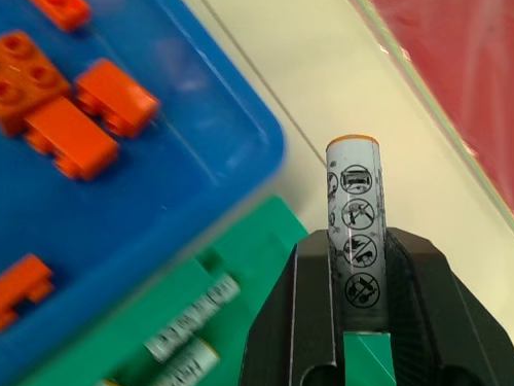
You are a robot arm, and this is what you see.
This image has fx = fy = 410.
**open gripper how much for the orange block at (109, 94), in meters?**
Approx. 0.022 m.

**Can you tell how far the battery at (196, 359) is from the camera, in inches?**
Approx. 7.1 in.

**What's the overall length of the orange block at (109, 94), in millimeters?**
Approx. 35 mm.

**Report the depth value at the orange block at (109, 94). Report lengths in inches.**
Approx. 7.4 in.

